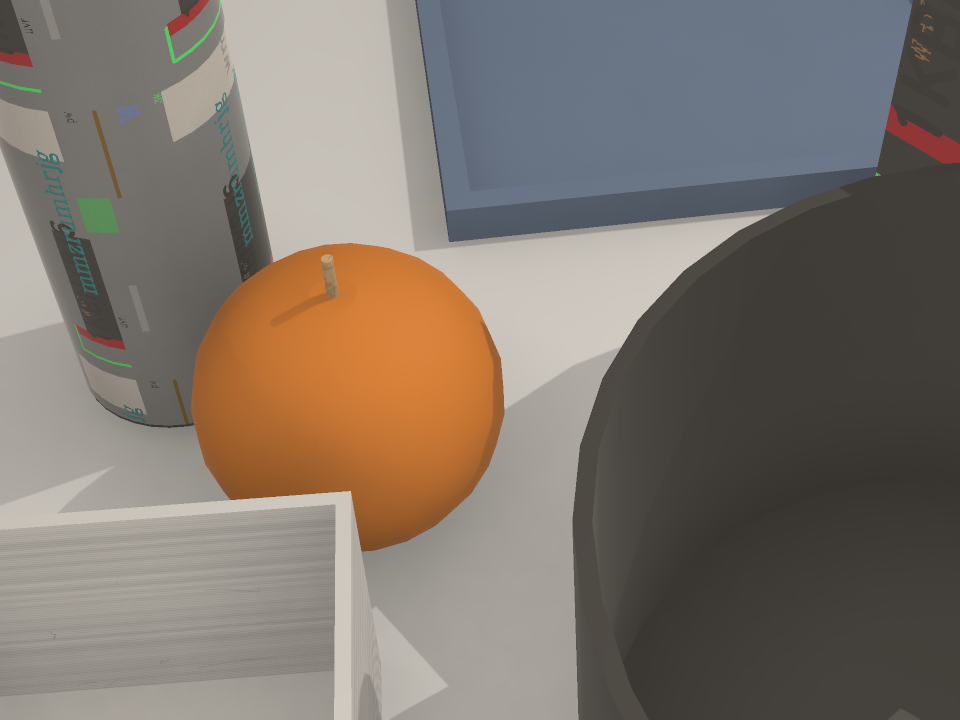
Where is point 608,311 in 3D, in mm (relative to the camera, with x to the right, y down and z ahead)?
(34, -13, 374)

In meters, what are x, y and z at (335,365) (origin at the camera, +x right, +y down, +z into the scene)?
(-0.029, 0.001, 0.282)

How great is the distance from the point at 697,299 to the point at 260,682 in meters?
0.13

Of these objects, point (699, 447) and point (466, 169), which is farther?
point (466, 169)

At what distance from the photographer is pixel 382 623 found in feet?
1.02

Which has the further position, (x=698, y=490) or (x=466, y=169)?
(x=466, y=169)

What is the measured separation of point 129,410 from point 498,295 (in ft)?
0.34

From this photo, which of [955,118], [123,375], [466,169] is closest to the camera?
[955,118]

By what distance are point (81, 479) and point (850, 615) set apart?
0.18 meters

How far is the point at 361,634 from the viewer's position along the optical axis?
260 millimetres

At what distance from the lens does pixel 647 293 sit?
37.8 centimetres

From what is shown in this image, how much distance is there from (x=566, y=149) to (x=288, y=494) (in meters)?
0.17

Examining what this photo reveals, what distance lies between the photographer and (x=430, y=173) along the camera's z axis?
416 mm

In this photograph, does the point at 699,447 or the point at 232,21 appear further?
the point at 232,21

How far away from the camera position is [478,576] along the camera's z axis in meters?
0.32

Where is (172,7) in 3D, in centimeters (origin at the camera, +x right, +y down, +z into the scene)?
(-6.0, -6.8, 27.1)

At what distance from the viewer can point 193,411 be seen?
30.5 centimetres

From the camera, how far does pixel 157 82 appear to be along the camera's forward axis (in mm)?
278

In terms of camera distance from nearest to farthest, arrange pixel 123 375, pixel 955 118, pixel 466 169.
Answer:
pixel 955 118 < pixel 123 375 < pixel 466 169

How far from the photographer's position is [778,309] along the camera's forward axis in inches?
10.69

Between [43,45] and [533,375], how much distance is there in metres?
0.15

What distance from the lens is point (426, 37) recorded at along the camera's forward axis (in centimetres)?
44.4

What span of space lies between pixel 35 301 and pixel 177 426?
0.228ft
